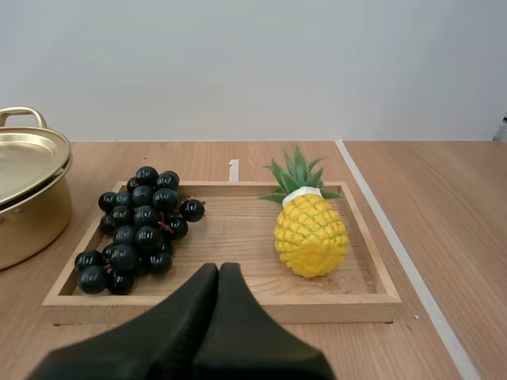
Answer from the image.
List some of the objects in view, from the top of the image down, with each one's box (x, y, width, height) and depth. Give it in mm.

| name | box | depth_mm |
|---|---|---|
| gold metal pot | [0, 107, 72, 162] | 261 |
| yellow toy pineapple | [261, 147, 87, 131] | 226 |
| black grape bunch | [74, 166, 130, 129] | 250 |
| wooden tray | [43, 182, 358, 143] | 312 |

